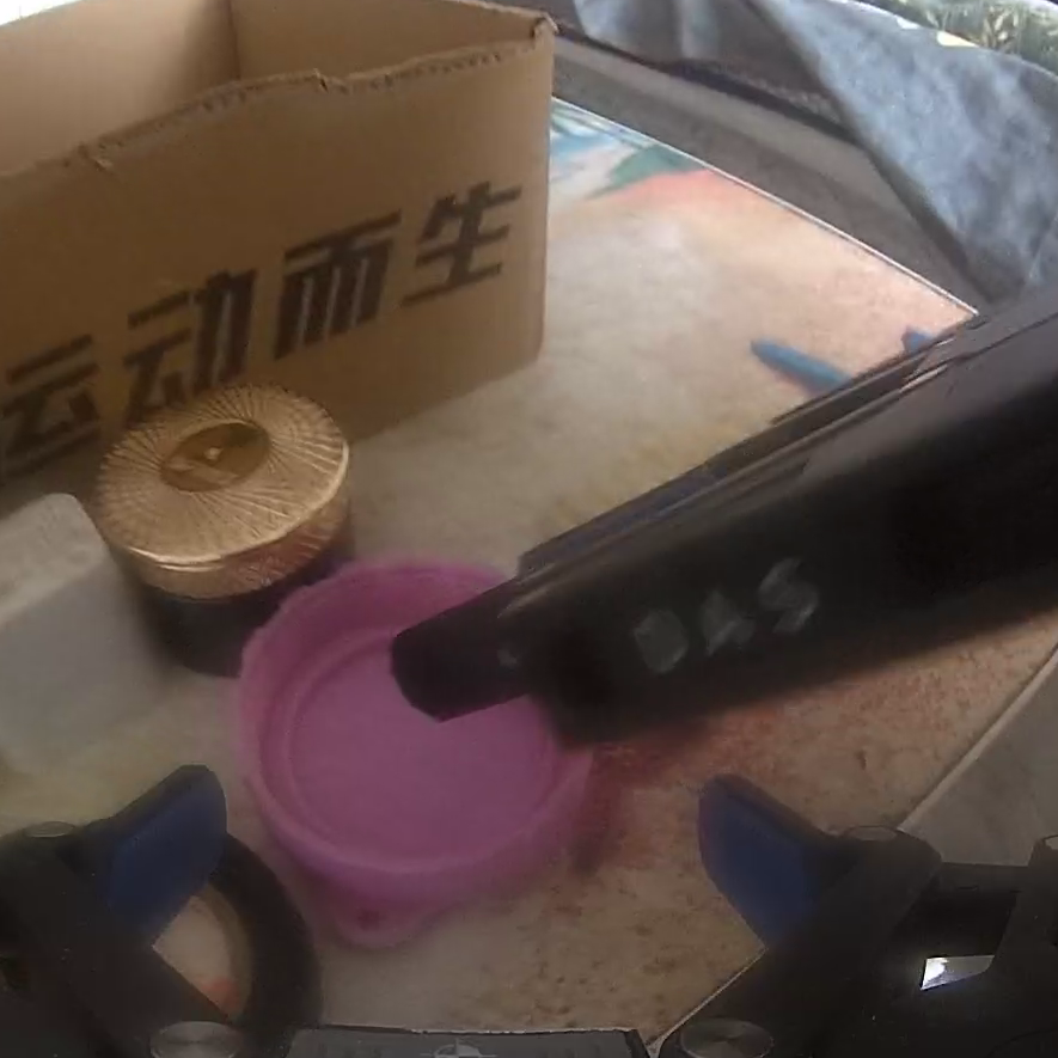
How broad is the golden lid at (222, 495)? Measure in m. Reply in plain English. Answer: The width across the golden lid at (222, 495) works out to 0.053 metres.
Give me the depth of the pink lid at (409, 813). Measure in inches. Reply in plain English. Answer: Along the camera's viewing axis, the pink lid at (409, 813) is 6.1 inches out.
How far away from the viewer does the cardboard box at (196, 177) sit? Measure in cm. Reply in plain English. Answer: The distance between the lens and the cardboard box at (196, 177) is 16.7 centimetres.
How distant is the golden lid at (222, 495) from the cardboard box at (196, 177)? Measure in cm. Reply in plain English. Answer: As the crow flies, the cardboard box at (196, 177) to the golden lid at (222, 495) is 6.7 centimetres.
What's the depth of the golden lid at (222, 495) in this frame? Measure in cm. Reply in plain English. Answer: The camera is separated from the golden lid at (222, 495) by 17.6 centimetres.
